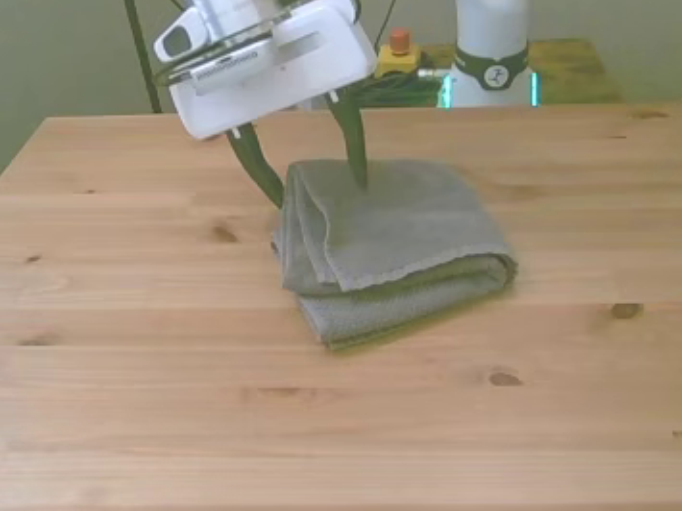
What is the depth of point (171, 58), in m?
0.702
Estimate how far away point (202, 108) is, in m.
0.726
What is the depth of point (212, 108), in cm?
72.4
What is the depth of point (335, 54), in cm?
67.6
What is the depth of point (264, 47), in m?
0.693
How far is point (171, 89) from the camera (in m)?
0.721
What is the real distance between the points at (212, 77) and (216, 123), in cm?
4.5
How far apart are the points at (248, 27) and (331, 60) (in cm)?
7.8
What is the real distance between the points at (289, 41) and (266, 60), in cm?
3.0
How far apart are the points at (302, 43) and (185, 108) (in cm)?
13.8
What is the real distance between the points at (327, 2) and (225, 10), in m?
0.089
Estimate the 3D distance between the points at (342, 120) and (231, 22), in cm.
13.3
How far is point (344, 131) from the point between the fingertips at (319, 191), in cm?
7.4
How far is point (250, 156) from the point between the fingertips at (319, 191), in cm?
7.5
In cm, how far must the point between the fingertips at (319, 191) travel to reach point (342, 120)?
8.4
